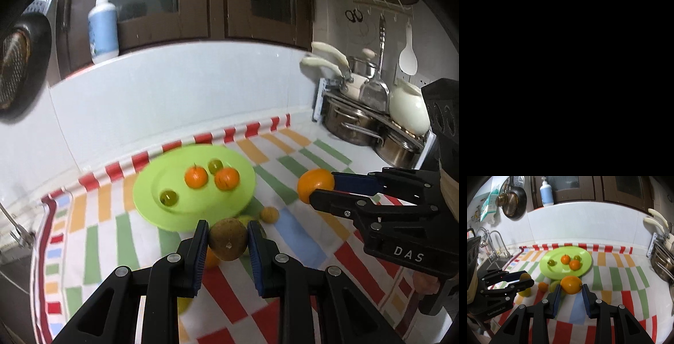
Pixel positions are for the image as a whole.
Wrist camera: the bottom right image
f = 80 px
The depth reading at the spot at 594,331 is 13.4 centimetres.
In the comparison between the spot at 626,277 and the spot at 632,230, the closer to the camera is the spot at 626,277.
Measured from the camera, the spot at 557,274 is 28.2 centimetres away.
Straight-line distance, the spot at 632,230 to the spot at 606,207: 17.3 centimetres.
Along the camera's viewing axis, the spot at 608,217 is 28.7 centimetres out.
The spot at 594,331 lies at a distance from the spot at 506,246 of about 81.8 centimetres.
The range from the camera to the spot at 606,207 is 25.9 centimetres.
